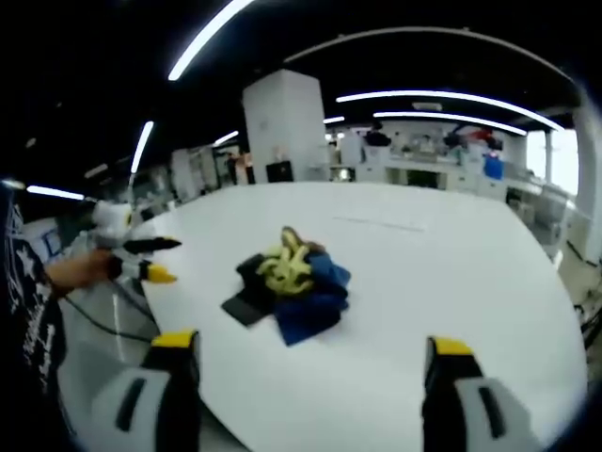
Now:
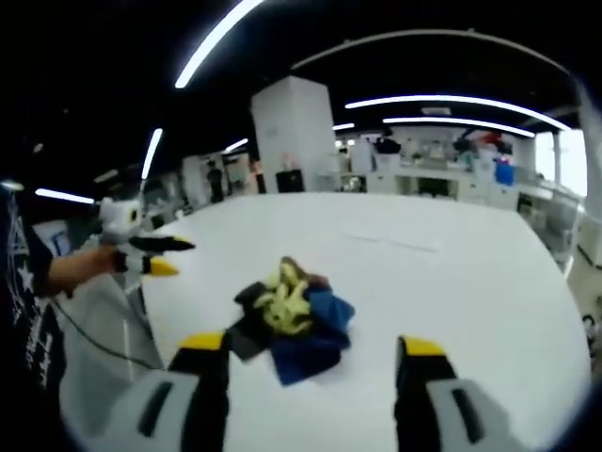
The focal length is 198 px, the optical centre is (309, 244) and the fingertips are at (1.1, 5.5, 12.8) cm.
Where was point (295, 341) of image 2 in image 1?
[298, 301]
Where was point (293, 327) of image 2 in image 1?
[295, 287]
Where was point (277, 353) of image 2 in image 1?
[280, 315]
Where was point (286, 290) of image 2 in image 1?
[289, 253]
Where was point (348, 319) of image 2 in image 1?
[346, 281]
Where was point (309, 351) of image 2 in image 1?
[311, 309]
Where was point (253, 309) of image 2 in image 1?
[255, 276]
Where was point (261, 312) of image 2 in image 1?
[264, 278]
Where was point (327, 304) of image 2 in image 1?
[326, 266]
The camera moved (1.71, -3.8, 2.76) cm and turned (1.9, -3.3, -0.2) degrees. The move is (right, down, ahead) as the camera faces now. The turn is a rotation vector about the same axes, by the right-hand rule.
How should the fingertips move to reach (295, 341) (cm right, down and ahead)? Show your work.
In image 1: (298, 301)
Lens distortion: too large to triangulate
Depth by eye ≈ 23.0 cm
Right of the camera ≈ -1.7 cm
Down from the camera ≈ 12.3 cm
From the fingertips = (right, down, depth) − fingertips = (-1.7, 12.3, 23.0) − (1.1, 5.5, 12.8) = (-2.8, 6.8, 10.2) cm
Would closing now pinch that exact spot? no
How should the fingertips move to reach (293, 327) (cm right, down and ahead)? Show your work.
In image 1: (295, 287)
Lens distortion: too large to triangulate
Depth by eye ≈ 23.7 cm
Right of the camera ≈ -2.1 cm
Down from the camera ≈ 10.6 cm
From the fingertips = (right, down, depth) − fingertips = (-2.1, 10.6, 23.7) − (1.1, 5.5, 12.8) = (-3.2, 5.1, 10.9) cm
Would closing now pinch that exact spot? no
